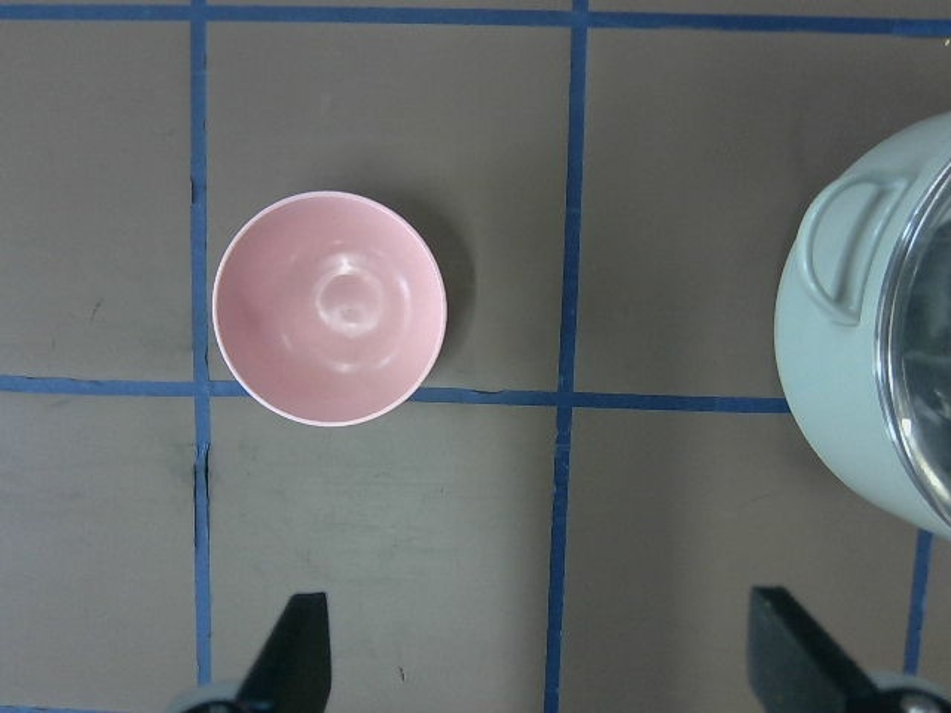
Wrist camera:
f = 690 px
Input: The lid within 10 cm of the fingers' ends? Return a boolean.
Output: False
